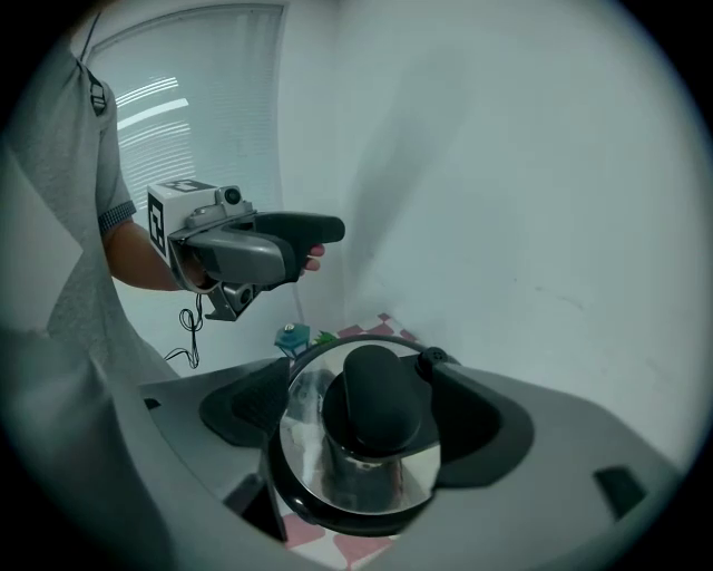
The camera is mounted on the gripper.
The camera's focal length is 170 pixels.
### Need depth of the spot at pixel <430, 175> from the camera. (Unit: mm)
about 352 mm

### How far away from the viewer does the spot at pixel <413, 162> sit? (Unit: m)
about 0.377 m

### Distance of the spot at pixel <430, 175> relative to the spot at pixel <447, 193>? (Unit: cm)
about 6.7 cm

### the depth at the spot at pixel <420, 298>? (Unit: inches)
about 19.5 in

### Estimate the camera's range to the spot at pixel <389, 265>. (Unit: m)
about 0.591 m

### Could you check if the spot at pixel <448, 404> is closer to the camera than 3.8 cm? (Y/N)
N

